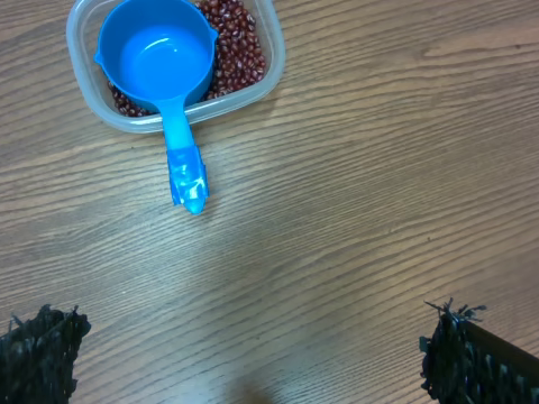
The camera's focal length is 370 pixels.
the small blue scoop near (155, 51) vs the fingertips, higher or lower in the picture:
higher
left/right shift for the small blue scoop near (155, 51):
0.093 m left
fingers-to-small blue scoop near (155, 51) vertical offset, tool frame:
0.058 m up
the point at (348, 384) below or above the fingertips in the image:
below
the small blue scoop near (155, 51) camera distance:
0.321 m
